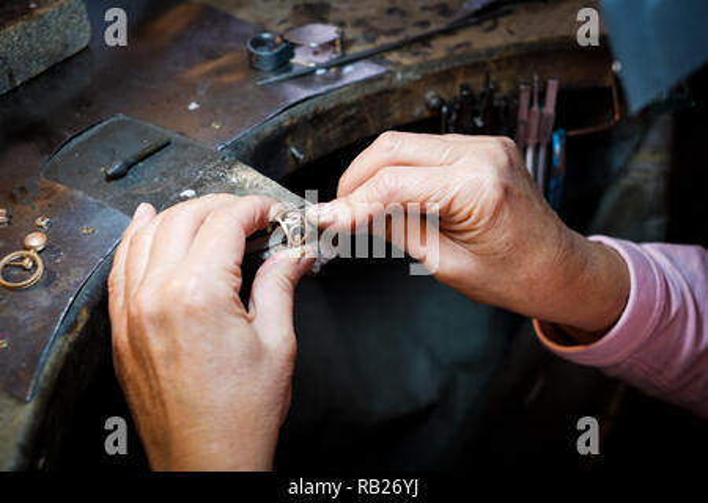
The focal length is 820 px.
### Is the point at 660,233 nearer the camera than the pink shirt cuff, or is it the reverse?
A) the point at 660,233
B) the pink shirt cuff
B

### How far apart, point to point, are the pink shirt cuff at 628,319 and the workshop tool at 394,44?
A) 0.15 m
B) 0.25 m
B

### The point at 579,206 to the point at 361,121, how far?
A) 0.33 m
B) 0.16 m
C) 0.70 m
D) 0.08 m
A

